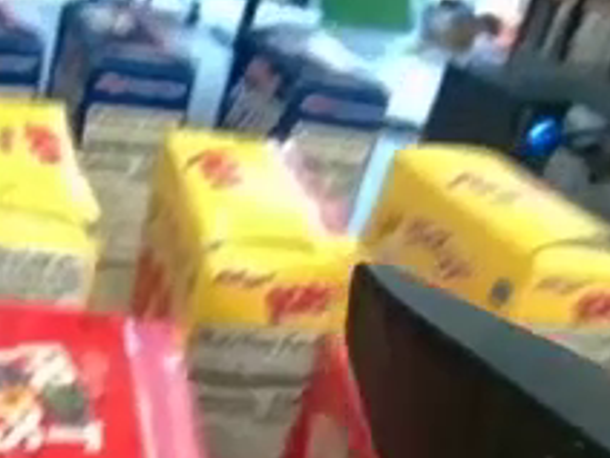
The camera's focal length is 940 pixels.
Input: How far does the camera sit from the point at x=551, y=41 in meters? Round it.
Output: 4.2
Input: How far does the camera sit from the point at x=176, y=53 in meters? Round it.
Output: 0.4
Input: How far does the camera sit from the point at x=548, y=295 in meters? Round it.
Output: 0.3
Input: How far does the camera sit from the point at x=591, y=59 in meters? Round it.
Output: 4.1
